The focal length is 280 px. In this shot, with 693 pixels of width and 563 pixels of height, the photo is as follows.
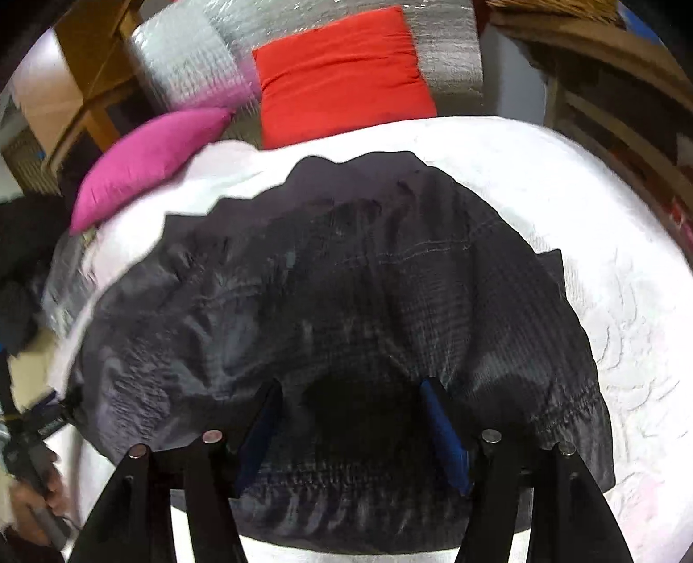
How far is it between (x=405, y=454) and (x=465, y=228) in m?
0.129

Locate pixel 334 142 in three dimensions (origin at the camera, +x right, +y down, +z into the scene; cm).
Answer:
(-2.0, -23.7, 42.3)

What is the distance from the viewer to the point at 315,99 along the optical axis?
19.23 inches

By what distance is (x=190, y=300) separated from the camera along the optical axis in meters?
0.171

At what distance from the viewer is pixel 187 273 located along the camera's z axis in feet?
0.652

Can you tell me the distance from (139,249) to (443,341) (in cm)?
53.0

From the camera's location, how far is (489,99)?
57.6cm

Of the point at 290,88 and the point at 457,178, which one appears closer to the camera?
the point at 457,178

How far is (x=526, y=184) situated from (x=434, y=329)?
0.242 m

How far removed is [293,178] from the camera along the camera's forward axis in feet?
0.828

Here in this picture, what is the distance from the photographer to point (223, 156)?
17.49 inches

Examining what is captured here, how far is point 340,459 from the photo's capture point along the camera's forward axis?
0.089 meters

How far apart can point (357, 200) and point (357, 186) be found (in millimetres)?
38

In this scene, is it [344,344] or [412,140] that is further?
[412,140]

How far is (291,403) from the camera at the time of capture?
0.360 feet

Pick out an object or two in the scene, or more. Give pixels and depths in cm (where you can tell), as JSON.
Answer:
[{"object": "red cushion", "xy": [339, 71]}, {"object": "jacket", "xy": [344, 298], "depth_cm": 13.8}, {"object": "silver quilted backing", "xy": [188, 62]}]

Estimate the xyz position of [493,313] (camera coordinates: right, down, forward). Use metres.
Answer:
(0.069, 0.014, 0.115)

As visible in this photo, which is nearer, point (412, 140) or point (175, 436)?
point (175, 436)
